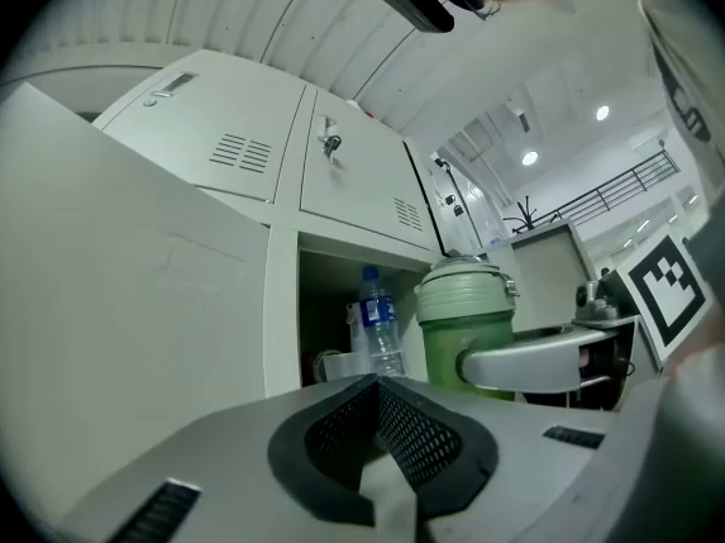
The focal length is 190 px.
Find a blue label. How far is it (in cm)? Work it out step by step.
Pixel: (376, 310)
Edge pixels: (362, 314), (393, 309)
Apparent size = sqrt((393 - 362)^2 + (314 - 309)^2) = 31 px
Actual size ≈ 5.6 cm
Distance = focal length * actual size / apparent size = 190 * 5.6 / 31 = 34.3 cm
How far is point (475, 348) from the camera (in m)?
0.12
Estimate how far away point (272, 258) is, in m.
0.17
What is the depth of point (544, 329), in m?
0.15
